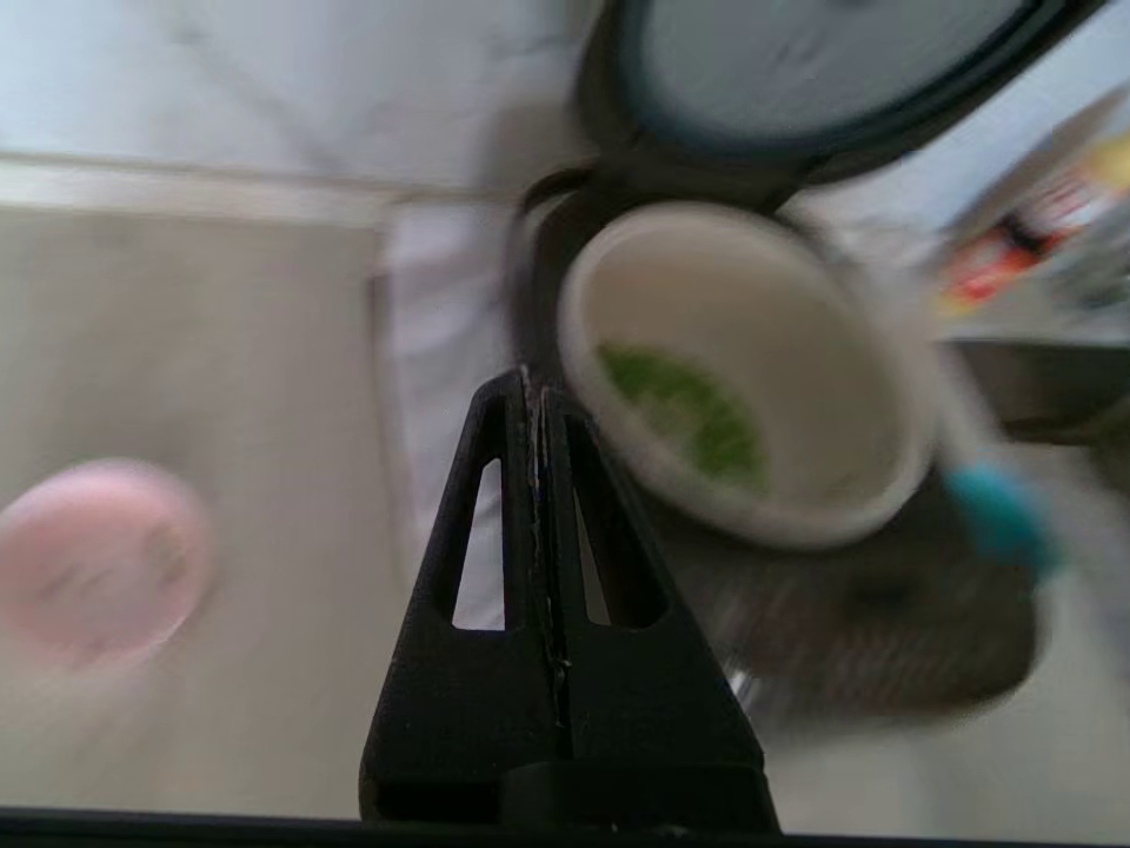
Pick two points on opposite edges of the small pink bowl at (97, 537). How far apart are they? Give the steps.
Physical span ~ 11.9 cm
Endpoints: (92, 461), (105, 660)
Span in pixels = sqrt((105 - 92)**2 + (660 - 461)**2) = 199 px
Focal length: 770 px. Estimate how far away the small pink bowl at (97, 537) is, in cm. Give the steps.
Depth = focal length * physical span / span in pixels = 770 * 11.9 / 199 = 46.0 cm
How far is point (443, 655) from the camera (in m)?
0.084
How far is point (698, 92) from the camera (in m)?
0.472
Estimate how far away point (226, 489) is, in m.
0.532
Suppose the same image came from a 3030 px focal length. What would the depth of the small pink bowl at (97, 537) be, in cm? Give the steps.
Depth = focal length * physical span / span in pixels = 3030 * 11.9 / 199 = 181.2 cm
